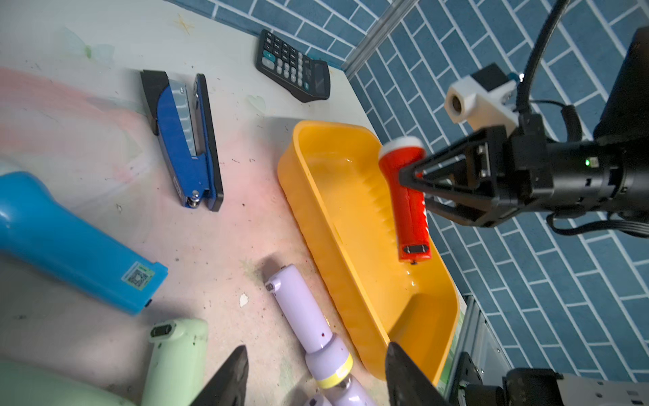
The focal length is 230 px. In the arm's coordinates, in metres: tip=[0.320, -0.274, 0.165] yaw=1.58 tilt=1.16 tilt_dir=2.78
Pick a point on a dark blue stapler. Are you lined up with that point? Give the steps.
Dark blue stapler: pixel (194, 171)
Where the gripper would land if lowered vertically: (204, 359)
Gap right in the image ≈ -0.055 m
Gap up in the image ≈ 0.147 m
Image right, in the arm's axes = (cos(yaw), sin(yaw)) = (cos(1.58), sin(1.58)) = (-0.009, 1.000)
Image up, in the arm's axes = (-sin(yaw), cos(yaw)) = (-1.000, -0.009)
Move = gap right × image right + gap up × image up = -0.055 × (-0.009, 1.000) + 0.147 × (-1.000, -0.009) = (-0.147, -0.056) m
New position = tip + move = (0.320, -0.274) + (-0.147, -0.056) = (0.173, -0.330) m
Distance to move = √((-0.147)² + (-0.056)²) = 0.157 m
Lined up (within 0.02 m)? 0.157 ≥ 0.02, so no
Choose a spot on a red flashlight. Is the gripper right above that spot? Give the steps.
Red flashlight: pixel (402, 151)
Where the gripper would land if lowered vertically: (204, 359)
Gap right in the image ≈ 0.093 m
Gap up in the image ≈ 0.157 m
Image right, in the arm's axes = (cos(yaw), sin(yaw)) = (cos(1.58), sin(1.58)) = (-0.009, 1.000)
Image up, in the arm's axes = (-sin(yaw), cos(yaw)) = (-1.000, -0.009)
Move = gap right × image right + gap up × image up = 0.093 × (-0.009, 1.000) + 0.157 × (-1.000, -0.009) = (-0.158, 0.092) m
New position = tip + move = (0.320, -0.274) + (-0.158, 0.092) = (0.162, -0.182) m
Distance to move = √((-0.158)² + 0.092²) = 0.183 m
Lined up (within 0.02 m)? 0.183 ≥ 0.02, so no
